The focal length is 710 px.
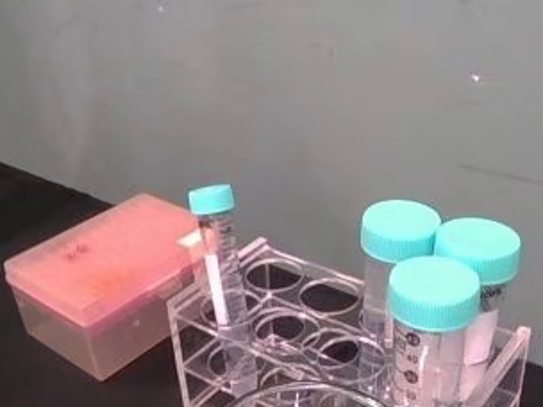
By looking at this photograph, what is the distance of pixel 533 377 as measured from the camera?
0.380m

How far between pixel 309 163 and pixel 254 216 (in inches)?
5.38

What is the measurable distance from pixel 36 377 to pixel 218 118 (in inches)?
20.46

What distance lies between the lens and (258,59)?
0.799 m

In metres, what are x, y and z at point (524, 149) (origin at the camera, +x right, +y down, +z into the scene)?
(0.228, -0.048, 0.645)

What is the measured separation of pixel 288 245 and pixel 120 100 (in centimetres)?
31.8

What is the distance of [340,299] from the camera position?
0.464 m

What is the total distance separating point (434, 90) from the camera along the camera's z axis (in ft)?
2.222

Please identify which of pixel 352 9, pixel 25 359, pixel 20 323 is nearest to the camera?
pixel 25 359

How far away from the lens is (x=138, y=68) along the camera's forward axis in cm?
93.9

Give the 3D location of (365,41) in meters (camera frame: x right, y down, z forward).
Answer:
(0.091, -0.157, 0.704)

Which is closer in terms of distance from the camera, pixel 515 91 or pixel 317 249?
pixel 515 91

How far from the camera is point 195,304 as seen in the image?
0.350m

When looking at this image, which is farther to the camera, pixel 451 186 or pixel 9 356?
pixel 451 186

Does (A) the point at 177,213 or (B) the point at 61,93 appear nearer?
(A) the point at 177,213

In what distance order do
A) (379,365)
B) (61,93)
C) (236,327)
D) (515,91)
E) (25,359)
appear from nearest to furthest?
(379,365)
(236,327)
(25,359)
(515,91)
(61,93)

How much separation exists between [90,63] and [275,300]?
2.423 ft

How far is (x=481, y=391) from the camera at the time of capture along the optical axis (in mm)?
277

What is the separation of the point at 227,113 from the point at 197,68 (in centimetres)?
6.6

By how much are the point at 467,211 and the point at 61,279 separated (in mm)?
441

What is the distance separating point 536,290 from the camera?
2.288 feet

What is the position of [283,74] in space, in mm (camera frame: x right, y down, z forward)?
(12, -141, 785)

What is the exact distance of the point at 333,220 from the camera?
2.724ft
